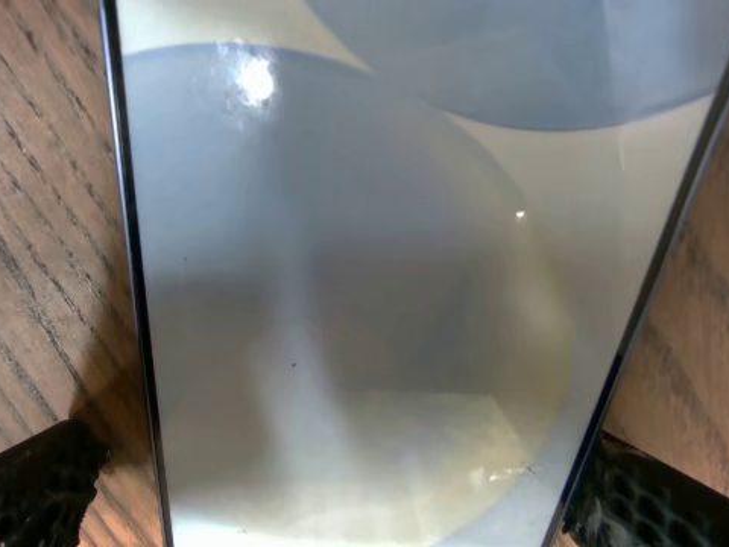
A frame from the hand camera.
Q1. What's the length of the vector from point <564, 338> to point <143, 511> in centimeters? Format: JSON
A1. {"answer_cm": 9.3}

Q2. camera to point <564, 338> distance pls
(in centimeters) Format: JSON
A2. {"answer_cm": 8.8}

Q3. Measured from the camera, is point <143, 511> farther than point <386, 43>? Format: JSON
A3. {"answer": true}

